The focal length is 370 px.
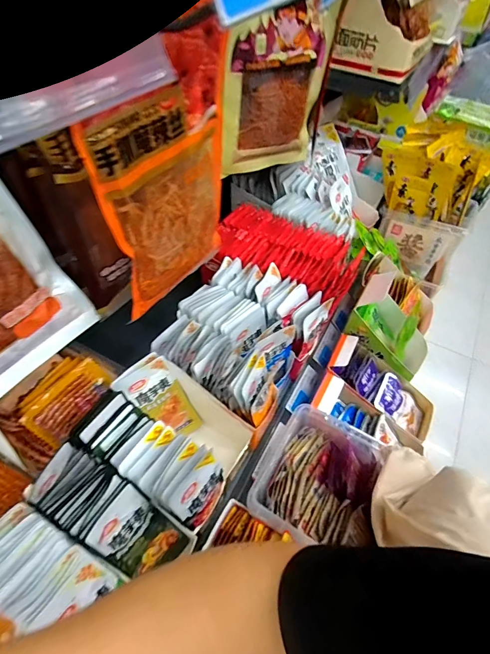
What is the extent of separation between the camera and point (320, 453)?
52.3cm

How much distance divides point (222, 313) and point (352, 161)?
0.55 m

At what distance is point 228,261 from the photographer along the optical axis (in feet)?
1.94

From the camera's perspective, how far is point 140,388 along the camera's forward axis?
0.48m

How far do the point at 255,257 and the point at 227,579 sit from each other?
45.8cm

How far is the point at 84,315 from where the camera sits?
372 millimetres

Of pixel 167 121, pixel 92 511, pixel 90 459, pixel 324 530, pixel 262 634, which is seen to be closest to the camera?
pixel 262 634

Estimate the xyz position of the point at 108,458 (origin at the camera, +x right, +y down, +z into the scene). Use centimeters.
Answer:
(-15.2, 14.6, 41.1)

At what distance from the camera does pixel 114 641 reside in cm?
22.5

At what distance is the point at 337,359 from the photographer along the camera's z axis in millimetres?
562

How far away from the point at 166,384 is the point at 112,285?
0.18m

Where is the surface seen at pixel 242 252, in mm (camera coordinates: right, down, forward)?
(-4, -122, 603)

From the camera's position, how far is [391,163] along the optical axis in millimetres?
741

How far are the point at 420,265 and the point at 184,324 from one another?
0.62 metres

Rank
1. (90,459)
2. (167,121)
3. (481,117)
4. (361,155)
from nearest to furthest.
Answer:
(167,121) < (90,459) < (361,155) < (481,117)

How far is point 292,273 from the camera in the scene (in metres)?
0.58

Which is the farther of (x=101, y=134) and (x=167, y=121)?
(x=167, y=121)

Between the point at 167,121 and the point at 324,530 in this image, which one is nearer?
the point at 167,121

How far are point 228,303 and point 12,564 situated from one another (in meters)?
0.37

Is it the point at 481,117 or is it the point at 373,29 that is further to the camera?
the point at 481,117

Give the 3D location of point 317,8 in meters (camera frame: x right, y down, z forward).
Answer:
(0.091, -0.398, 0.462)

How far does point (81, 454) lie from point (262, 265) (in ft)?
1.22

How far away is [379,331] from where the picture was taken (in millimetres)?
635
